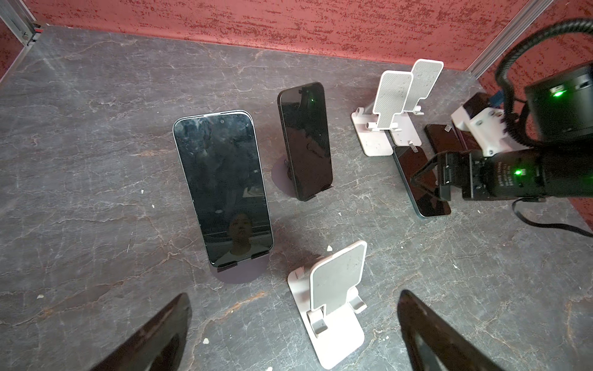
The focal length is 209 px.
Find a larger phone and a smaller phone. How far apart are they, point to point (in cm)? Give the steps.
Larger phone: pixel (221, 186), depth: about 20.4 cm
Smaller phone: pixel (305, 141), depth: about 28.8 cm
Difference in the image plane: about 10.3 cm
Depth difference = 28.8 - 20.4 = 8.4 cm
Distance = sqrt(difference in the image plane^2 + depth difference^2) = sqrt(10.3^2 + 8.4^2) = 13.3 cm
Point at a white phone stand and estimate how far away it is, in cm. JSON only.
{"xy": [334, 298], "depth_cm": 22.4}
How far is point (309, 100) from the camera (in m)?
0.273
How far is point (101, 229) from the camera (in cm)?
27.5
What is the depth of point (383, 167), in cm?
41.8
